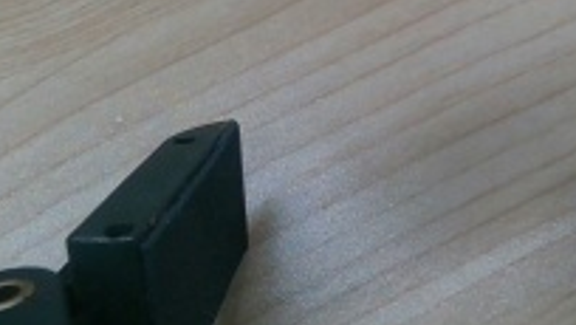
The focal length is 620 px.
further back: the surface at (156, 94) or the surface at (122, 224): the surface at (156, 94)
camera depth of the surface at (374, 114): 0.119 metres
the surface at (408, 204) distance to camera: 0.110 metres
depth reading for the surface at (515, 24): 0.123 metres
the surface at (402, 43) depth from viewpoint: 0.125 metres
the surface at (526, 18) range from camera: 0.123 metres
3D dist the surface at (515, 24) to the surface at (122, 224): 0.092 metres
